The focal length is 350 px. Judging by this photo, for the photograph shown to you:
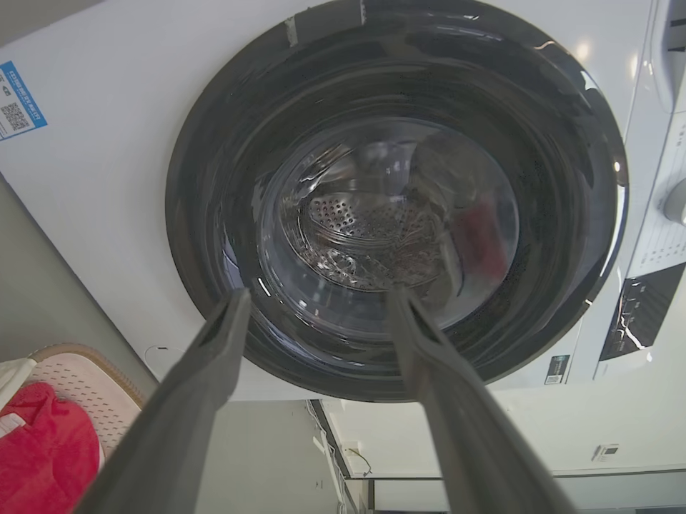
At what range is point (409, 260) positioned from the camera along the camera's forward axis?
0.441 m

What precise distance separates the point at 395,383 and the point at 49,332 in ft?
1.545

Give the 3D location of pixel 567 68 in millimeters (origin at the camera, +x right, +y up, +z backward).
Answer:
(168, 143, -263)

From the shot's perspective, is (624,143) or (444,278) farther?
(444,278)

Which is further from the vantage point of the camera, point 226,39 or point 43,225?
point 43,225

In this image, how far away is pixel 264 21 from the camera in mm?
271

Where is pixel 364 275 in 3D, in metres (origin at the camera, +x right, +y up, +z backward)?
(0.026, -0.024, -0.460)

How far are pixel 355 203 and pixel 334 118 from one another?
109 millimetres

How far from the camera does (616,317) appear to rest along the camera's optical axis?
41.9cm

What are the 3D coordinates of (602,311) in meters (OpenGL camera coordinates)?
(0.297, -0.063, -0.414)

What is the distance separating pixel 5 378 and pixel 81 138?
0.239 meters

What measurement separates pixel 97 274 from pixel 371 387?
410 millimetres

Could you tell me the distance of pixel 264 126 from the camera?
12.14 inches

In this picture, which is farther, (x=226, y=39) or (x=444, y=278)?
(x=444, y=278)

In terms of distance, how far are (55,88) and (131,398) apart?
350mm

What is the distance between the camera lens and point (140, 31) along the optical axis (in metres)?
0.280

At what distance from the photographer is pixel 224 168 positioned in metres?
0.329

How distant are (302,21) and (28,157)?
347 millimetres

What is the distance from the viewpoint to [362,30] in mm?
250

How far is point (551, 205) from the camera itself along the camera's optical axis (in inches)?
13.13

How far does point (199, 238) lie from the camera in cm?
37.3
